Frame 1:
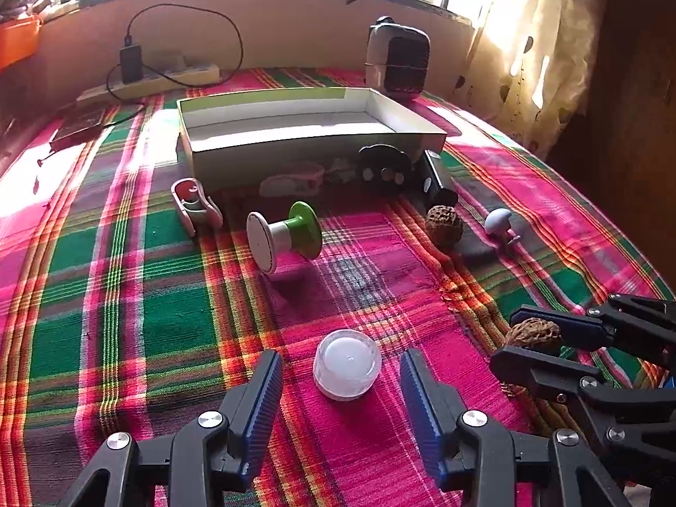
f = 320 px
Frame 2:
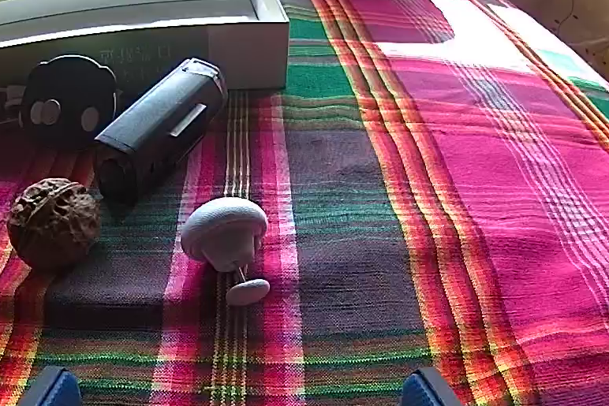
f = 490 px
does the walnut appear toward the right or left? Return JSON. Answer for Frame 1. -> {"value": "right"}
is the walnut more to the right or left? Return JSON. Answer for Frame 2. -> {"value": "left"}
